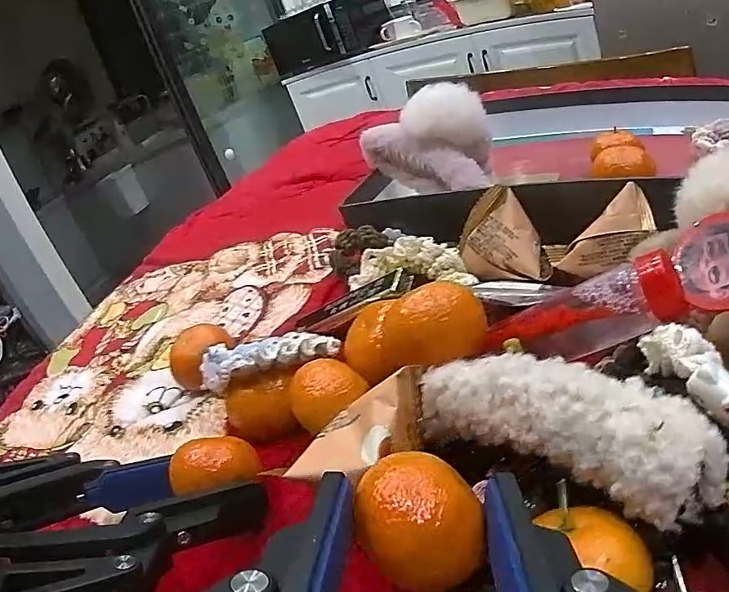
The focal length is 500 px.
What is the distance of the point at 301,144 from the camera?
27.65 inches

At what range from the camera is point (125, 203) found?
8.775ft

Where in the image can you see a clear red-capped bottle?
[631,296]

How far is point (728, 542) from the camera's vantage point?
9.0 centimetres

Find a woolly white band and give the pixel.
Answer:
[574,435]

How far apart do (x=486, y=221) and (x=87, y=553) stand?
0.735ft

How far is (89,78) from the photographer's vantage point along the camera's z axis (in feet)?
10.342

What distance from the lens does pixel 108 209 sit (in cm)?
291.7

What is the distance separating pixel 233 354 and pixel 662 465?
17.1 cm

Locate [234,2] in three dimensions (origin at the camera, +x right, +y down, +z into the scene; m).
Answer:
(-0.609, -1.340, 1.957)

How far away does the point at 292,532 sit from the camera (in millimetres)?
92

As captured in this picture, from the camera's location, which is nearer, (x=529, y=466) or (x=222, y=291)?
(x=529, y=466)

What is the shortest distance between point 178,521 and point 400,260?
0.538 feet

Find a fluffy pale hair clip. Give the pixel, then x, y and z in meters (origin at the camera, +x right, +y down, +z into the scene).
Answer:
[435,141], at (0.042, -0.098, 0.304)

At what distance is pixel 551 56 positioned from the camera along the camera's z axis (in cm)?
152.5

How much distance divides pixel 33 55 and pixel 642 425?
4144 millimetres

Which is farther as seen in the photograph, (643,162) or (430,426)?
(643,162)

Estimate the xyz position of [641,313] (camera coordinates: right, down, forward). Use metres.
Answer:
(0.088, 0.004, 0.144)

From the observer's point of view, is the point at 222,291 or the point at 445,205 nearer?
the point at 445,205

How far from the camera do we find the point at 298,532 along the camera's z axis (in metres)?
0.091
